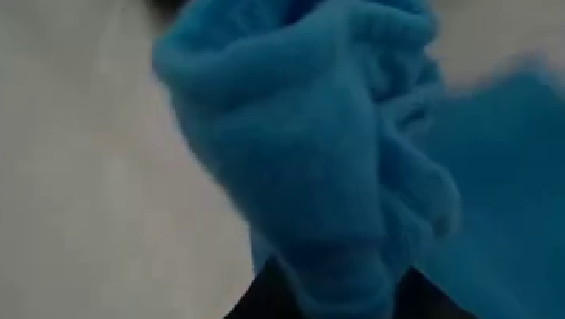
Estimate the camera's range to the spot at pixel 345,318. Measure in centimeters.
About 6.9 cm from the camera.
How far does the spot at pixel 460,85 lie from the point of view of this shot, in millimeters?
Around 290 mm.
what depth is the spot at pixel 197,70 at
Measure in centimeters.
It's about 6.1 cm away.
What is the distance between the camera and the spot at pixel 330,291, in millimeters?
The depth is 71 mm.
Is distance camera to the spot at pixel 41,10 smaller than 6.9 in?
no
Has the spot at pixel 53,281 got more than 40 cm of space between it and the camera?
no
